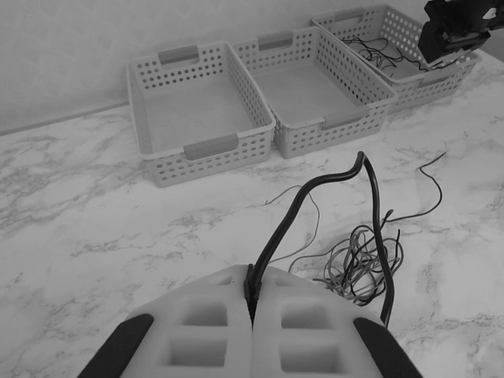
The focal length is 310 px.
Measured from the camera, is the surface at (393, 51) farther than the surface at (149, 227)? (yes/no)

Yes

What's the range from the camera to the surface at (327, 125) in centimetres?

I'd estimate 48 centimeters.

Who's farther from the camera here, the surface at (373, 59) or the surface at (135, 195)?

The surface at (373, 59), it's more distant.

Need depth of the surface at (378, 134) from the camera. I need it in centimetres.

Estimated at 56 centimeters.

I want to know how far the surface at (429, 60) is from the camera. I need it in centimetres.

Approximately 45 centimeters.

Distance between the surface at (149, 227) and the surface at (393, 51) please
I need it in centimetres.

That's roughly 69 centimeters.

